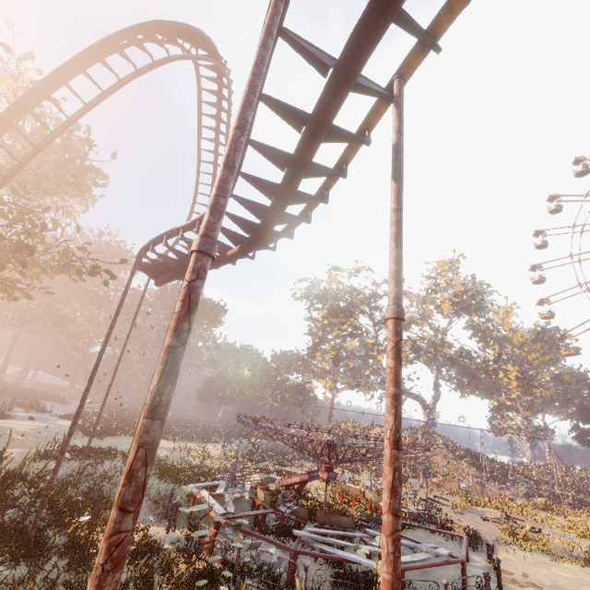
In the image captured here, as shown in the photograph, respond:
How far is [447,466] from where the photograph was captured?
117 feet

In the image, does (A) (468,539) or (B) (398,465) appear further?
(A) (468,539)

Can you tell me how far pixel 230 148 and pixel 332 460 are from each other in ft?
50.6

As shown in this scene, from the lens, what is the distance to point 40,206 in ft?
51.1

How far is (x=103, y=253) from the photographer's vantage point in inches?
2559

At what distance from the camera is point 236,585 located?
26.8 feet

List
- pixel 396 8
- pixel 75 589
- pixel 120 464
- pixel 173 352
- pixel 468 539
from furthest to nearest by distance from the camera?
1. pixel 120 464
2. pixel 468 539
3. pixel 75 589
4. pixel 396 8
5. pixel 173 352

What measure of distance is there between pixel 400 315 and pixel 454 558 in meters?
12.1

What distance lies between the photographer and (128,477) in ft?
5.90

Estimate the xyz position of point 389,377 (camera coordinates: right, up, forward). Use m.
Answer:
(0.94, -0.82, 2.95)

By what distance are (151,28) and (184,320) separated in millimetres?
17131

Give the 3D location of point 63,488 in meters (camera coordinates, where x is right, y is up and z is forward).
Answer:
(-9.79, -8.15, 12.45)

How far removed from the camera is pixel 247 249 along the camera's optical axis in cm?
818

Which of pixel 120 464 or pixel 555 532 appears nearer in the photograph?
pixel 120 464

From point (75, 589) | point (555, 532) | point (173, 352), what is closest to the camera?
point (173, 352)

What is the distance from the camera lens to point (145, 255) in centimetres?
1102

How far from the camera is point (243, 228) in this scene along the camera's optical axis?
7801mm

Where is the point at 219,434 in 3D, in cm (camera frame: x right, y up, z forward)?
(-898, -1669, 3525)

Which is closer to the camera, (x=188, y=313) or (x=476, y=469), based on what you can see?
(x=188, y=313)

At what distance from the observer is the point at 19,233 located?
15672mm

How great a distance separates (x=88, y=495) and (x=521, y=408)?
240 feet

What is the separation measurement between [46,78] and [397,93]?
1457cm

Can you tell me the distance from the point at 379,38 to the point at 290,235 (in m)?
5.33
